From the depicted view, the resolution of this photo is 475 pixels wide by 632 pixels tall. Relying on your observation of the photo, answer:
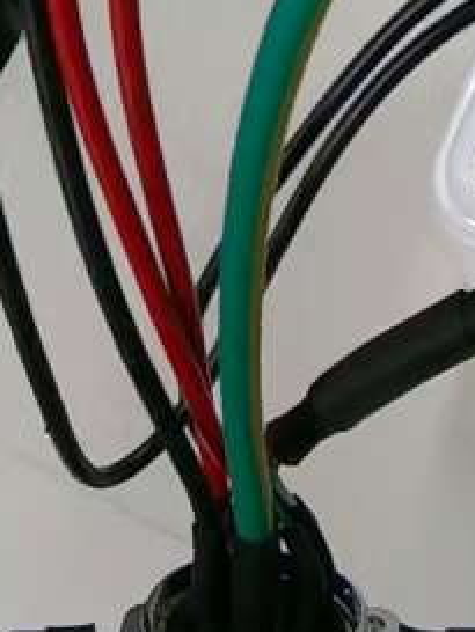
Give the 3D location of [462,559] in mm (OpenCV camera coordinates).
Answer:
(83, 90, 340)

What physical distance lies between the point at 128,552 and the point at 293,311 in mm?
119

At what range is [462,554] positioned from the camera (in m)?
0.341

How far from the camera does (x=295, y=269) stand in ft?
1.276

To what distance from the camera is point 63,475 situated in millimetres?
393

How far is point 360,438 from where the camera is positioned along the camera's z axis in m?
0.363

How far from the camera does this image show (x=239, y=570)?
4.11 inches

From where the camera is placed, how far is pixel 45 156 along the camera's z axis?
44.1 cm

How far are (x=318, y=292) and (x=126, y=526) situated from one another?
4.89 inches

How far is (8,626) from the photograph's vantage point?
1.255 feet

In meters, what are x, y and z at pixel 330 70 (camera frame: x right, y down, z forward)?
(0.043, -0.113, 0.411)

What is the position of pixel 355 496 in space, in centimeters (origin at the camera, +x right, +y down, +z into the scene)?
(4.6, 7.0, 35.7)

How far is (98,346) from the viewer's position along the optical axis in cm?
40.6

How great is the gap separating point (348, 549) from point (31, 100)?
265 millimetres

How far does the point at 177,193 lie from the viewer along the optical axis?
41.5 centimetres

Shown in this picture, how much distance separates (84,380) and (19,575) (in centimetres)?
8.4
